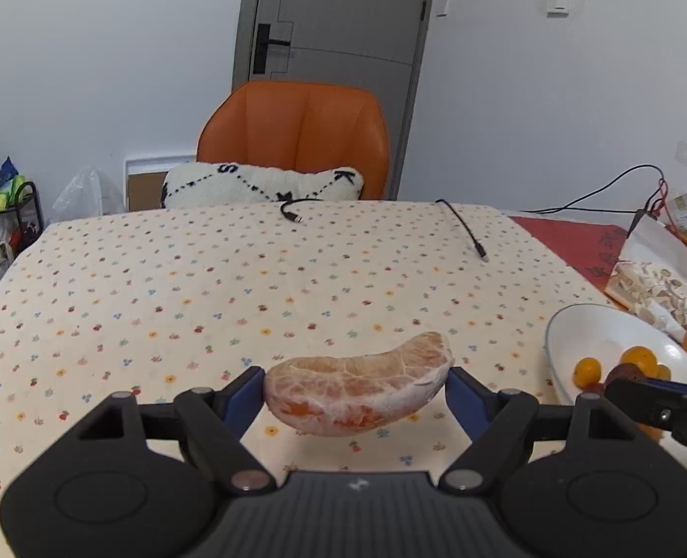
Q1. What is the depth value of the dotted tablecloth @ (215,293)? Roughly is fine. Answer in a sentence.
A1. The distance from the camera to the dotted tablecloth @ (215,293) comes out to 304mm.

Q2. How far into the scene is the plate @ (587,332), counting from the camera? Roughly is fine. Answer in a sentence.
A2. Measured from the camera, the plate @ (587,332) is 275mm away.

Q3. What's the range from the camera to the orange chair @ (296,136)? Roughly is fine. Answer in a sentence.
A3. The orange chair @ (296,136) has a depth from the camera of 873mm.

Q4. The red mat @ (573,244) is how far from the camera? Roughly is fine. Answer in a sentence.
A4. From the look of it, the red mat @ (573,244) is 531mm from the camera.

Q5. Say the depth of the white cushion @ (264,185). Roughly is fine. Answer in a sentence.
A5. Along the camera's viewing axis, the white cushion @ (264,185) is 791mm out.

